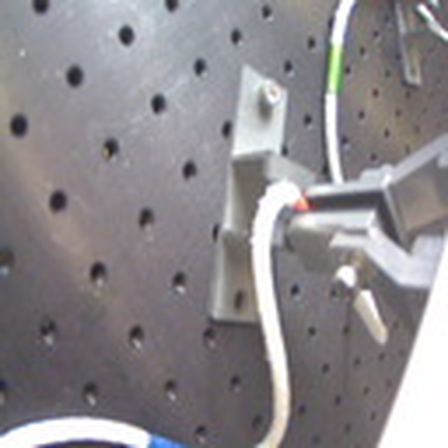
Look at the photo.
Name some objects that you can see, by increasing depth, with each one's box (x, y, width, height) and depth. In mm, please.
gray metal bracket: [210, 66, 105, 256]; 146 mm
white cable: [326, 0, 31, 182]; 194 mm

